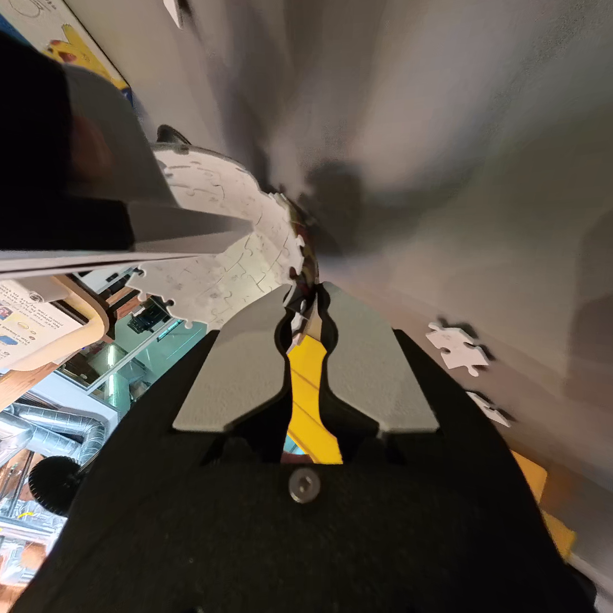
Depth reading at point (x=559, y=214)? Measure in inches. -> Around 2.8 inches
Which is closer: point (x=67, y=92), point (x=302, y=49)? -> Point (x=67, y=92)
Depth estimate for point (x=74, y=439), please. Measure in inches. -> Around 120.8 inches
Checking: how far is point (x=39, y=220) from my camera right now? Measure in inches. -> Around 2.4 inches
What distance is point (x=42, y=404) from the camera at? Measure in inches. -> Around 120.7 inches
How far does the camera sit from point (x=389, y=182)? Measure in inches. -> Around 4.0 inches
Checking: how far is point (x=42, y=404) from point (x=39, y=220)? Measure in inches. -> Around 176.0 inches
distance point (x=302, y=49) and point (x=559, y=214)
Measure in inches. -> Around 3.8 inches
